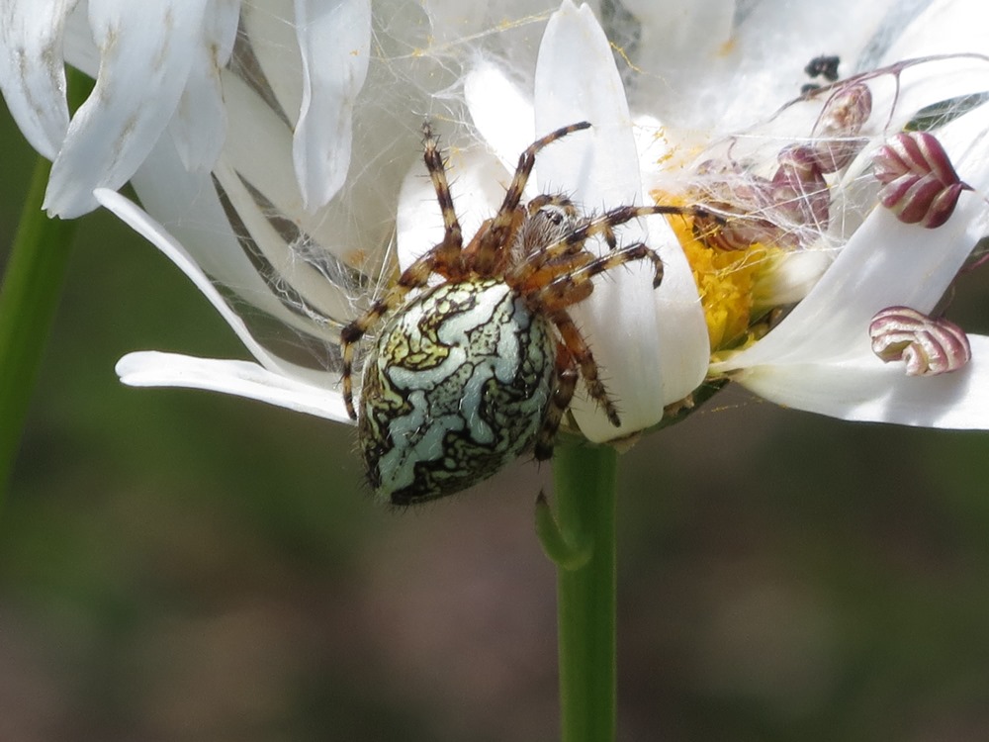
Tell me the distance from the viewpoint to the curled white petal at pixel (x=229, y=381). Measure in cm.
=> About 8.3 cm.
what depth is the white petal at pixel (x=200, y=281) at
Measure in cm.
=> Looks like 8.2 cm.
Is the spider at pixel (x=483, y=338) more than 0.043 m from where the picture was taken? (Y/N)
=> Y.
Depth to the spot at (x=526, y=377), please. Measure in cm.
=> About 8.9 cm.
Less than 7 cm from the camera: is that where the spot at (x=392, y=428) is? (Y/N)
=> N.
